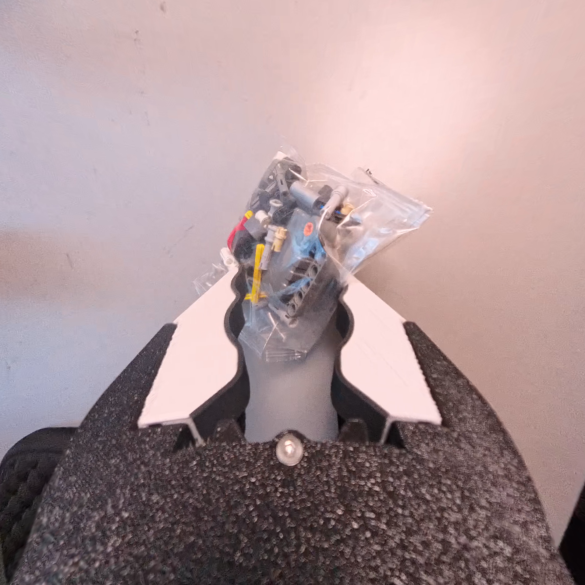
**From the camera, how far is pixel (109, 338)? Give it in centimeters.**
Approximately 19.6cm.

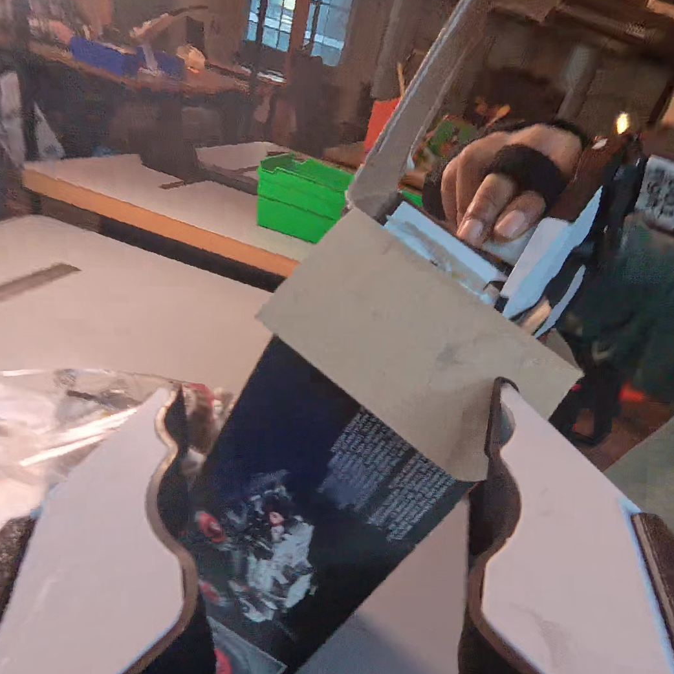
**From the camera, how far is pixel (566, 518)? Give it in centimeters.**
Approximately 8.4cm.

